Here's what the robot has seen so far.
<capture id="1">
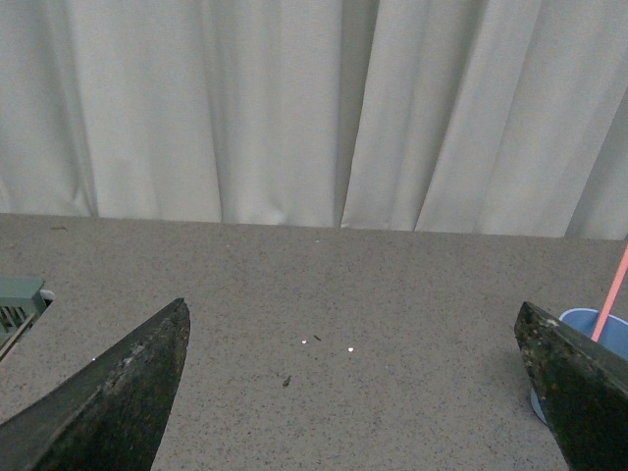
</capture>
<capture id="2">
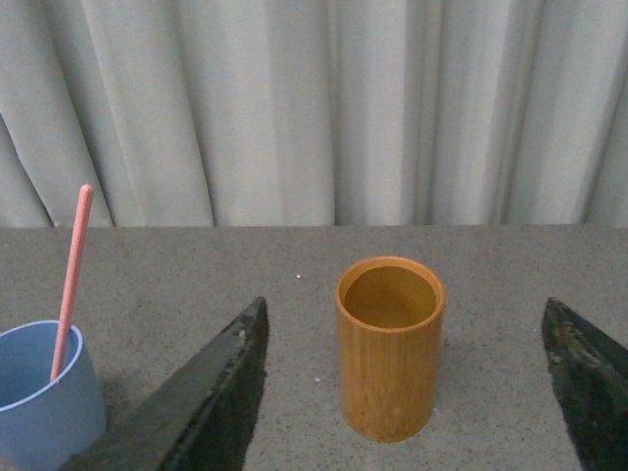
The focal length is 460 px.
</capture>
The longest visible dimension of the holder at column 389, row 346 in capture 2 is 148 mm.
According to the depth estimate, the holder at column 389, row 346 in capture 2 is 309 mm from the camera.
